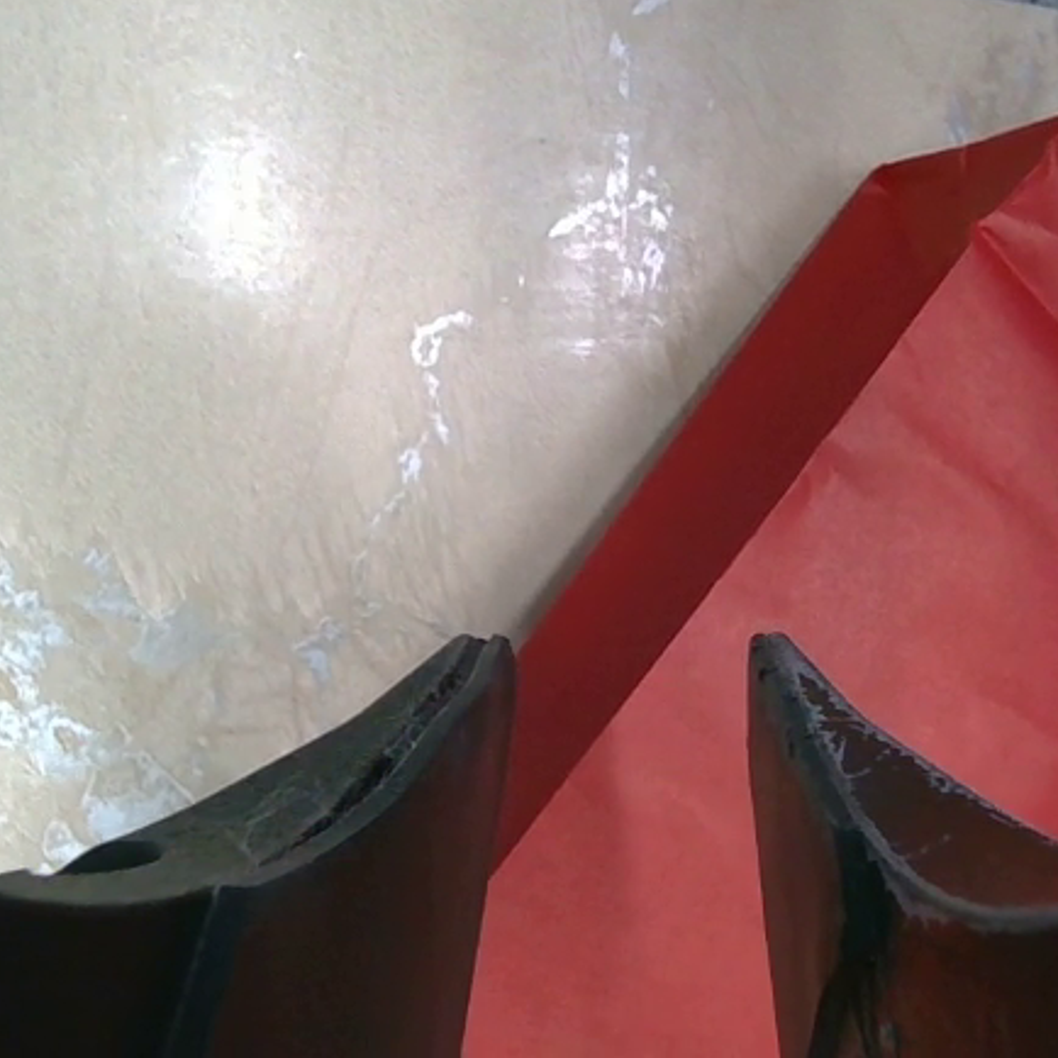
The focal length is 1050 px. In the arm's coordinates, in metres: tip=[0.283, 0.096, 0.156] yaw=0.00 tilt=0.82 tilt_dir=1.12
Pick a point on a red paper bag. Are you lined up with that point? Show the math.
Red paper bag: pixel (988, 486)
Going straight down, the gripper lands at: (419, 510)
Gap right in the image ~ 0.113 m
Gap up in the image ~ 0.012 m
Image right, in the arm's axes = (cos(yaw), sin(yaw)) = (cos(0.00), sin(0.00)) = (1.000, 0.000)
Image up, in the arm's axes = (-sin(yaw), cos(yaw)) = (0.000, 1.000)
Move = gap right * image right + gap up * image up = 0.113 * (1.000, 0.000) + 0.012 * (0.000, 1.000) = (0.113, 0.012) m
Target = tip + move = (0.283, 0.096) + (0.113, 0.012) = (0.396, 0.108) m
Length of the move = sqrt(0.113**2 + 0.012**2) = 0.114 m
Lined up (within 0.02 m)? 0.114 >= 0.02, so no
